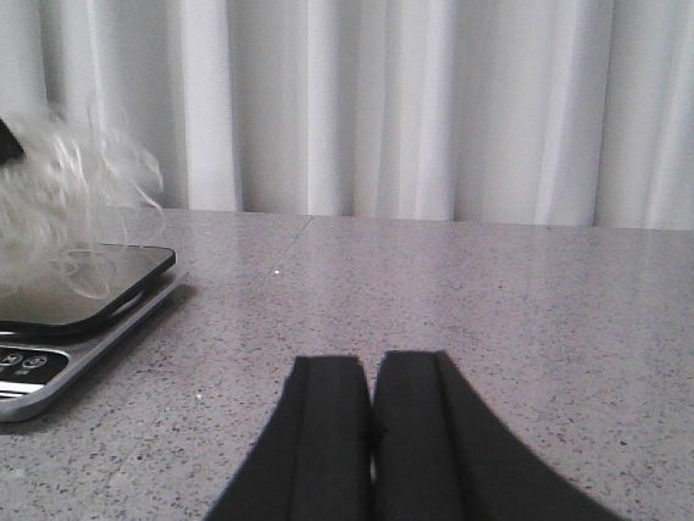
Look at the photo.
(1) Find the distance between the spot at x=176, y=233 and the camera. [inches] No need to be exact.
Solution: 25 inches
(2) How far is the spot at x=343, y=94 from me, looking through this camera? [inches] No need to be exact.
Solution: 27 inches
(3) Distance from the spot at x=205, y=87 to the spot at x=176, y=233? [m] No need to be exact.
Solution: 0.18 meters
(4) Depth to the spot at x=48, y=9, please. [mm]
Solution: 721 millimeters
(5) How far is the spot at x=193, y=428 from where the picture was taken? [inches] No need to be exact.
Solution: 12 inches
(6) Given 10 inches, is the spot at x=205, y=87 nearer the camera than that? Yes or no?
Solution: No
